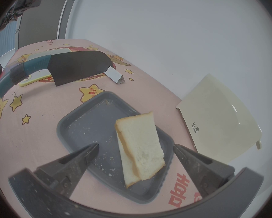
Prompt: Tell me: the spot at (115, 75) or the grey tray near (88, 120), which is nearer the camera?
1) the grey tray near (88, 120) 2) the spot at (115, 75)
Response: 1

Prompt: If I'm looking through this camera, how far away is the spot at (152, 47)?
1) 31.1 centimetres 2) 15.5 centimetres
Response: 1

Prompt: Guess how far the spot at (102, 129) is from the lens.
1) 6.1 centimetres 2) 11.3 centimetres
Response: 2

